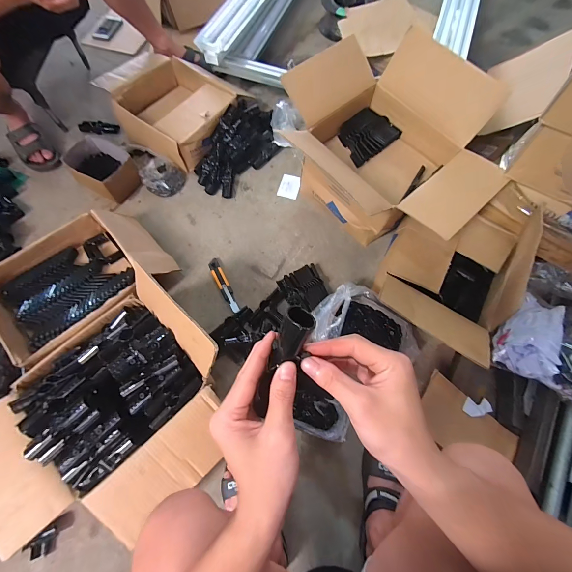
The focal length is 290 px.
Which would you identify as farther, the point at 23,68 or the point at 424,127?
the point at 23,68

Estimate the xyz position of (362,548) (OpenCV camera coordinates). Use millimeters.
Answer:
(165, 566, 633)

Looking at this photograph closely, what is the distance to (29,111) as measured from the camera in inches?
41.38

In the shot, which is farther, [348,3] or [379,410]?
[348,3]

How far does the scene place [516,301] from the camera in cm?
61.6

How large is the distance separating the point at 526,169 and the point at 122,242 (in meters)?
0.981

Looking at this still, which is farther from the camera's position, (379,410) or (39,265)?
(39,265)

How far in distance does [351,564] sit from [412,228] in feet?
2.608

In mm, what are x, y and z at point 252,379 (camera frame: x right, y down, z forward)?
(-30, 84, 266)

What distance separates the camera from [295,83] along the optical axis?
28.70 inches

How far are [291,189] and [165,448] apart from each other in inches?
32.06

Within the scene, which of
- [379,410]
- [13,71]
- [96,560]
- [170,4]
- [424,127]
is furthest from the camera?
[170,4]

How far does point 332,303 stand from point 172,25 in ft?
4.610

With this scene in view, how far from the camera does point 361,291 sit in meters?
0.755

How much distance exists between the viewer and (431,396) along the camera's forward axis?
2.291 ft

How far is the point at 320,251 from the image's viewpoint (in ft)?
2.998

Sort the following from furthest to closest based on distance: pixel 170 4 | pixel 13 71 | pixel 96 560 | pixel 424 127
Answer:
1. pixel 170 4
2. pixel 13 71
3. pixel 424 127
4. pixel 96 560

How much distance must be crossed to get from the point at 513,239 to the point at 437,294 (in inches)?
10.81

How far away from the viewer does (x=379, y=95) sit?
0.828m

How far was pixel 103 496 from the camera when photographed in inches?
22.48

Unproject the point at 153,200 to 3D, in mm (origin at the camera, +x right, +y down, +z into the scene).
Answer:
(-447, -287, 989)

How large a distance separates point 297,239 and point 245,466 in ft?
2.466

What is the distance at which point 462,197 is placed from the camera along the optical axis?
676 mm
